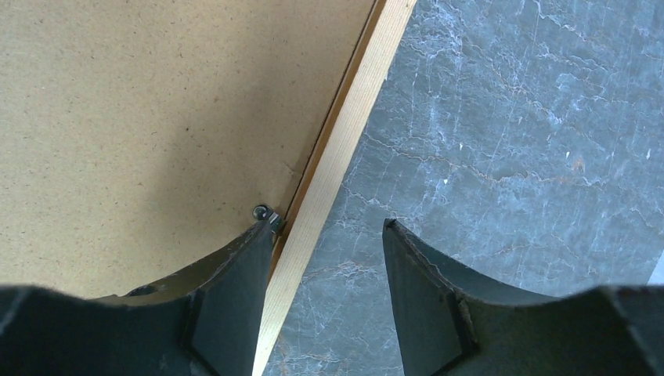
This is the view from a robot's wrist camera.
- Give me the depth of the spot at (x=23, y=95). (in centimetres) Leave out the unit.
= 10.9
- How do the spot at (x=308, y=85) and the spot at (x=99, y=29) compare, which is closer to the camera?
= spot at (x=99, y=29)
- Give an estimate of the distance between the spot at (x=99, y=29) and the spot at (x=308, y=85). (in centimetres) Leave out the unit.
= 7.8
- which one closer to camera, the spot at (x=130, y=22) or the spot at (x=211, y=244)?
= spot at (x=130, y=22)
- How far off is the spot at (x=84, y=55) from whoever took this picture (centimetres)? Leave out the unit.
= 11.3
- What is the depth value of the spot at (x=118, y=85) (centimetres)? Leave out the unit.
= 11.9
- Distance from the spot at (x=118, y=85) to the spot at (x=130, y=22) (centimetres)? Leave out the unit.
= 2.2
